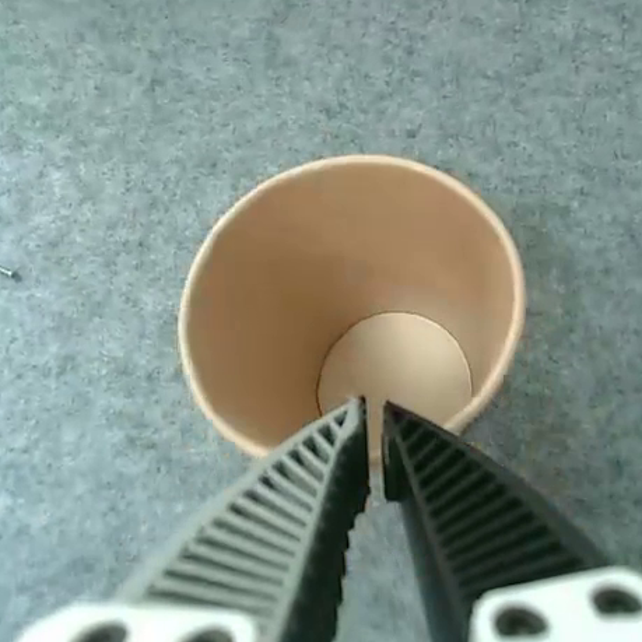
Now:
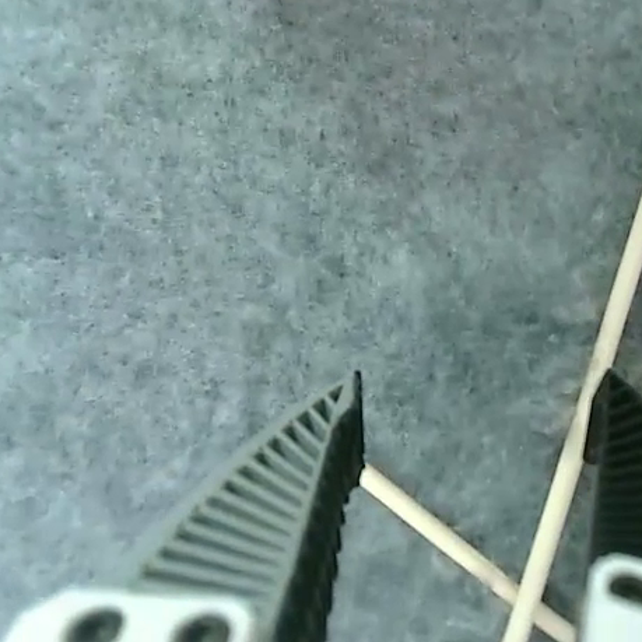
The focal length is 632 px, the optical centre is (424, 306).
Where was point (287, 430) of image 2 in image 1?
on the gripper
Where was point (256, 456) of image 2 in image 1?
on the gripper
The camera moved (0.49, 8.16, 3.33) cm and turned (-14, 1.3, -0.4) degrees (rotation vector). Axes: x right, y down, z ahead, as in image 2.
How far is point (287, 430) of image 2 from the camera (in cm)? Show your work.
Same point in image 1: it moves with the camera, so can't triangulate
Depth ≈ 11.0 cm
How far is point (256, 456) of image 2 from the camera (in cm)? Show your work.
Same point in image 1: it moves with the camera, so can't triangulate
Depth ≈ 10.4 cm
